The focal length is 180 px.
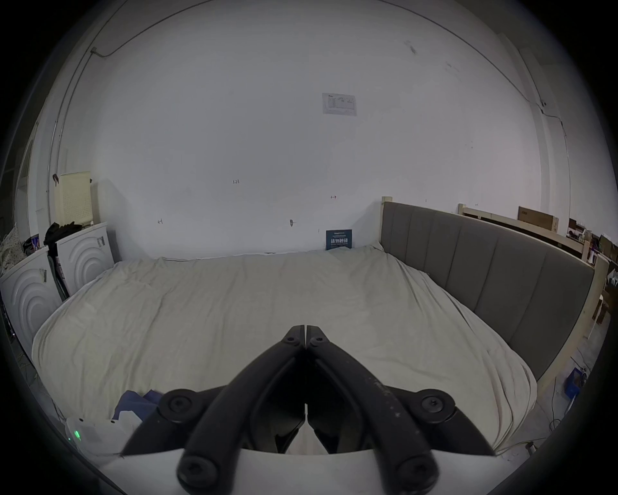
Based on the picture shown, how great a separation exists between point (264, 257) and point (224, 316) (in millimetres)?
563

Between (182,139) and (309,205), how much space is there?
100.9 centimetres

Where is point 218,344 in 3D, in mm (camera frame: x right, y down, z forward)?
(-245, 261, 410)

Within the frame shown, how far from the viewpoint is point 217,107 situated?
34.31 inches

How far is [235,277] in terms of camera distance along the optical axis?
80.4cm

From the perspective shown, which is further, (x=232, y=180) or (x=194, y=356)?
(x=232, y=180)

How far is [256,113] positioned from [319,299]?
1137 mm

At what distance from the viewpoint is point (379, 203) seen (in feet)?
3.870

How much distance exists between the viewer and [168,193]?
1.004m

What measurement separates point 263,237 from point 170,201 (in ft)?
2.431

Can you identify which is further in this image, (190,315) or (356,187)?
(356,187)

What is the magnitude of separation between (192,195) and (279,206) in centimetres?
60.3

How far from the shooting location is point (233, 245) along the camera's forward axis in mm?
1161

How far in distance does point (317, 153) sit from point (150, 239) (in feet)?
4.560

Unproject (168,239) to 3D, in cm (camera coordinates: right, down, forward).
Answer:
(-104.4, -6.0, 109.7)

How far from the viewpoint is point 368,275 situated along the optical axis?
75.8 centimetres

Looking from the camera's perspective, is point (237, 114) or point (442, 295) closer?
point (442, 295)

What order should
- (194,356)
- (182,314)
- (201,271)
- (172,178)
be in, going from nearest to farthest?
(194,356) → (182,314) → (201,271) → (172,178)

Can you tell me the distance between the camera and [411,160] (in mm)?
1103

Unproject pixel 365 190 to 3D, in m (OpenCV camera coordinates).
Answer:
(0.378, -0.385, 1.146)

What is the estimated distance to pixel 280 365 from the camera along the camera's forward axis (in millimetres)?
68

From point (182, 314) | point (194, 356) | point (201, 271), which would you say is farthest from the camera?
point (201, 271)

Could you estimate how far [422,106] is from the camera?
96.7 centimetres
